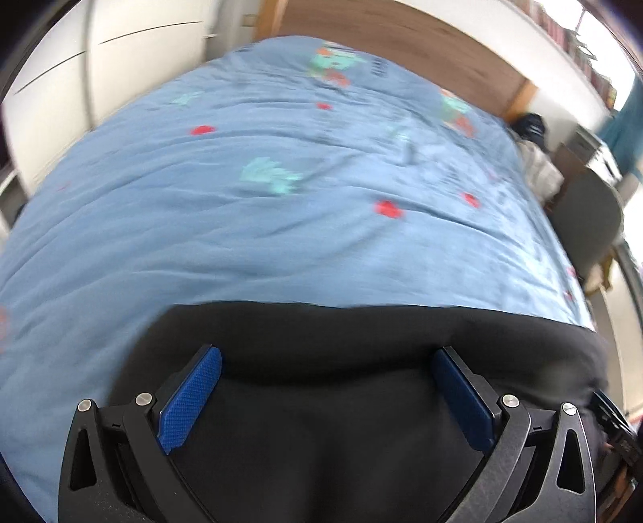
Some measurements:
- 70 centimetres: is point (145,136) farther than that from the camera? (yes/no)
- No
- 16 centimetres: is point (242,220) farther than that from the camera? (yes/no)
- Yes
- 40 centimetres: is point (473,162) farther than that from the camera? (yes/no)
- Yes
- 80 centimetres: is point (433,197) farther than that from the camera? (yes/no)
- No
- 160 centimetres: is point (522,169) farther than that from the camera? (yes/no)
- No
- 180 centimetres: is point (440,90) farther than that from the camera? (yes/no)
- No
